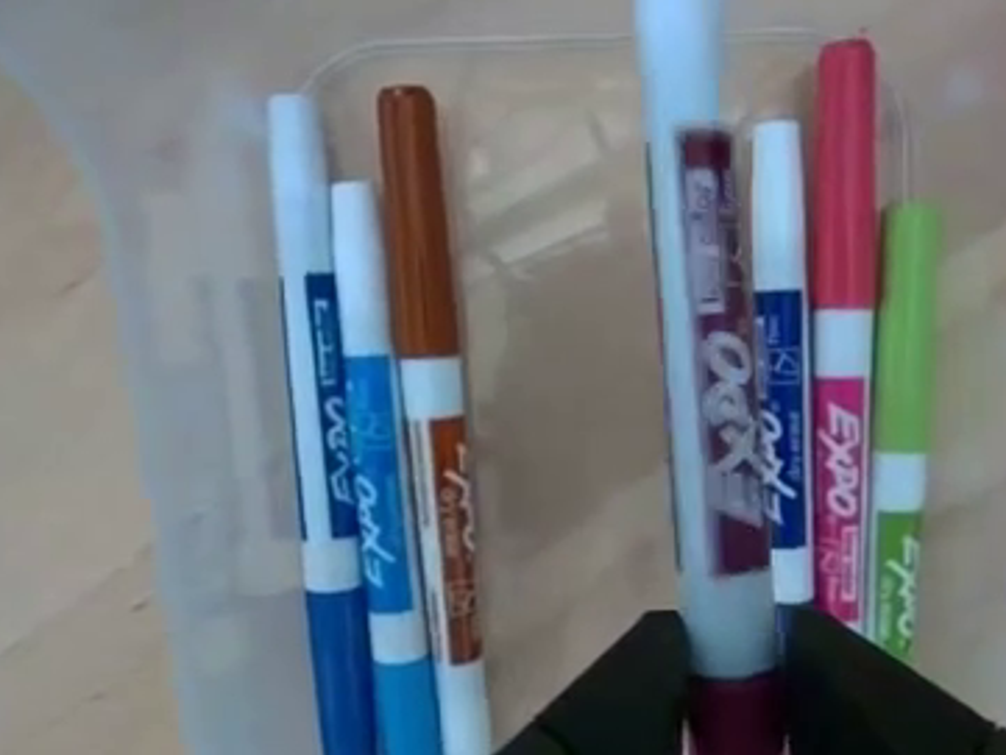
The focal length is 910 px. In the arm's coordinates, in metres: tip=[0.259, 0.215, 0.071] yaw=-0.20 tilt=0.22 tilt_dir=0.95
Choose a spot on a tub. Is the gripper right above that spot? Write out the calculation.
Tub: at (146, 318)
Going straight down, the gripper lands at: (709, 654)
Error right in the image ≈ -0.096 m
Error up in the image ≈ 0.044 m
Image right, in the arm's axes = (cos(yaw), sin(yaw)) = (cos(-0.20), sin(-0.20)) = (0.980, -0.199)
Image up, in the arm's axes = (-sin(yaw), cos(yaw)) = (0.199, 0.980)
Move = error right * image right + error up * image up = -0.096 * (0.980, -0.199) + 0.044 * (0.199, 0.980) = (-0.085, 0.062) m
Target = tip + move = (0.259, 0.215) + (-0.085, 0.062) = (0.174, 0.277) m
Length of the move = sqrt((-0.085)^2 + 0.062^2) = 0.105 m
Lined up (within 0.02 m)? 0.105 >= 0.02, so no
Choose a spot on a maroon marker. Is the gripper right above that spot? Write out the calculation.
Maroon marker: at (720, 516)
Going straight down, the gripper lands at: (709, 654)
Error right in the image ≈ -0.002 m
Error up in the image ≈ 0.020 m
Image right, in the arm's axes = (cos(yaw), sin(yaw)) = (cos(-0.20), sin(-0.20)) = (0.980, -0.199)
Image up, in the arm's axes = (-sin(yaw), cos(yaw)) = (0.199, 0.980)
Move = error right * image right + error up * image up = -0.002 * (0.980, -0.199) + 0.020 * (0.199, 0.980) = (0.002, 0.020) m
Target = tip + move = (0.259, 0.215) + (0.002, 0.020) = (0.261, 0.235) m
Length of the move = sqrt(0.002^2 + 0.020^2) = 0.02010 m
Lined up (within 0.02 m)? 0.02010 >= 0.02, so no
